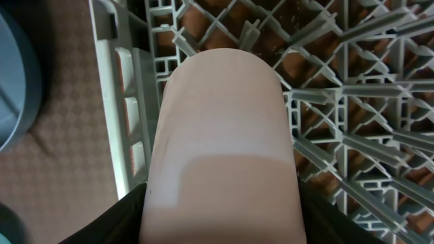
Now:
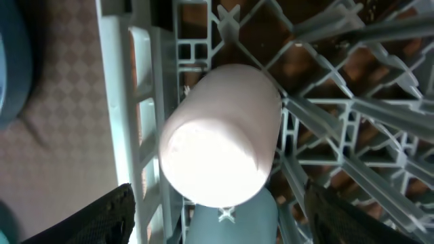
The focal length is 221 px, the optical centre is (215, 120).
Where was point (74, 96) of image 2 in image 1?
[75, 110]
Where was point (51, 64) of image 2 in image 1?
[57, 86]
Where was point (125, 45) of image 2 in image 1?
[113, 58]
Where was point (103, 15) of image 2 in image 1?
[98, 39]
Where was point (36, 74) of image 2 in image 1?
[44, 95]
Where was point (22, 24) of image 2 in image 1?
[36, 56]
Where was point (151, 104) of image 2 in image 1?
[135, 102]
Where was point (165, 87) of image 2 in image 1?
[146, 92]
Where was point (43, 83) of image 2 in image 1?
[50, 101]
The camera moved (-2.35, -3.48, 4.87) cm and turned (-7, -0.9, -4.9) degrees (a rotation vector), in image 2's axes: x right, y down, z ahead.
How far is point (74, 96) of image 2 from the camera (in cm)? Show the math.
In image 1: (75, 110)
Lens distortion: small
Without the rotation = (75, 110) rotated by (7, 0.9, 4.9) degrees = (80, 71)
Parallax in y = 71 − 96 = -25 px
Pixels from centre = 71 − 120 = -49 px
Depth = (focal length × move down − pixels from centre × move ahead) ÷ parallax = (221 × (-3.48) − (-49) × 4.87) ÷ (-25) = (-769.08 − (-238.63)) ÷ (-25) = -530.45 ÷ (-25) = 21.2 cm
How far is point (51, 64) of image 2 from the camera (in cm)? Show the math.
In image 1: (57, 86)
Lens distortion: small
Without the rotation = (57, 86) rotated by (7, 0.9, 4.9) degrees = (62, 45)
Parallax in y = 45 − 64 = -19 px
Pixels from centre = 45 − 120 = -75 px
Depth = (focal length × move down − pixels from centre × move ahead) ÷ parallax = (221 × (-3.48) − (-75) × 4.87) ÷ (-19) = (-769.08 − (-365.25)) ÷ (-19) = -403.83 ÷ (-19) = 21.3 cm
